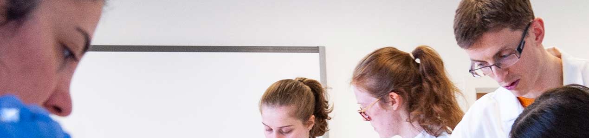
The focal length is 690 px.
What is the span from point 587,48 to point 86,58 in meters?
2.57

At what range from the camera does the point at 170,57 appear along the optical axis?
10.9 ft

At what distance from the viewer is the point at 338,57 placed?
3.48 meters

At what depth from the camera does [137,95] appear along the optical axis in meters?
3.29

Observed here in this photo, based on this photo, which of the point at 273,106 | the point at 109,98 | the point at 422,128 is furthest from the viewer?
the point at 109,98

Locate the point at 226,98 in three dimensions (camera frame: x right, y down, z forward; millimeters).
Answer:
(-331, 142, 3372)

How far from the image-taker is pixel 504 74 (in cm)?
154

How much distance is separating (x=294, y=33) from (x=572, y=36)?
149 cm

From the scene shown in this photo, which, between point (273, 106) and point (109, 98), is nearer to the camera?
point (273, 106)

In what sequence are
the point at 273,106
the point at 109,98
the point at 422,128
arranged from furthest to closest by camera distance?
the point at 109,98, the point at 273,106, the point at 422,128

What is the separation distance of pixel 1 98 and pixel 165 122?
294cm

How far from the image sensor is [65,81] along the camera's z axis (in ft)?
1.90

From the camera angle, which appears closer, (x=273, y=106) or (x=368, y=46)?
(x=273, y=106)

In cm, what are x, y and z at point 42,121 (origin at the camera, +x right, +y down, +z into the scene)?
(-15, 3, 42)

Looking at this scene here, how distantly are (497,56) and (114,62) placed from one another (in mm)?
2179

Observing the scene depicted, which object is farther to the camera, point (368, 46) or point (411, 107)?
point (368, 46)

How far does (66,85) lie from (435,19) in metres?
3.14

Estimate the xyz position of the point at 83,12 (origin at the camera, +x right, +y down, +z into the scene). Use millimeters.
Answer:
(-167, -44, 554)

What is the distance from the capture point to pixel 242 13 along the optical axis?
343 cm

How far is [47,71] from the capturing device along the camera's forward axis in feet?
1.76

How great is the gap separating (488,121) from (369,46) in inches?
70.7

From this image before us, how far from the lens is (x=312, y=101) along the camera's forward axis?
8.13 feet

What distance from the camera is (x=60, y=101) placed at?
59cm
